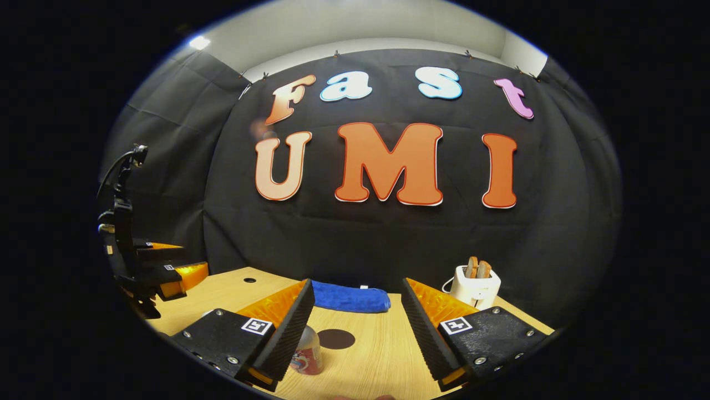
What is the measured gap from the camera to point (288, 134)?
0.549 meters

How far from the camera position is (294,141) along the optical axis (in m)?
0.531

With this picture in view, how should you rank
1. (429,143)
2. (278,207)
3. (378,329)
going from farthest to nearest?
(278,207) → (429,143) → (378,329)

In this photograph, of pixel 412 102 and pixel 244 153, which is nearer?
pixel 412 102

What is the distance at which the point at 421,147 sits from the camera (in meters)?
0.427

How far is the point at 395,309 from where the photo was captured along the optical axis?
403mm

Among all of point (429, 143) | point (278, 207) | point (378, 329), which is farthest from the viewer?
point (278, 207)

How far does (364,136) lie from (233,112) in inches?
32.12

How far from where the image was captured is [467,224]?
0.400 metres

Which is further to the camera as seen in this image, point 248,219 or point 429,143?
point 248,219

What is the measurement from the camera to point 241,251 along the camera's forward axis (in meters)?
0.619

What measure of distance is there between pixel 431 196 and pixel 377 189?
0.143 meters

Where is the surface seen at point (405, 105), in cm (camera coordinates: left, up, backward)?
(-15.1, 34.1, -45.1)

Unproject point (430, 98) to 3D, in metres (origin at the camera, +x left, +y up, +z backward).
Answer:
(-0.236, 0.380, -0.434)

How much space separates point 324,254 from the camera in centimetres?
51.3

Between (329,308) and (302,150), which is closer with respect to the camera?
(329,308)

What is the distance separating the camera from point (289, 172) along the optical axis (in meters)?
0.531

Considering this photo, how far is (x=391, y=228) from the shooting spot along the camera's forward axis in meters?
0.454

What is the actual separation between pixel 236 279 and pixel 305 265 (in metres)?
0.279

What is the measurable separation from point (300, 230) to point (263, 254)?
22.4cm

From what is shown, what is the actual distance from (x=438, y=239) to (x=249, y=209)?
0.652m

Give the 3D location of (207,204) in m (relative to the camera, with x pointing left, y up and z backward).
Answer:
(0.683, -0.002, -0.605)

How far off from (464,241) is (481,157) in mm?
267
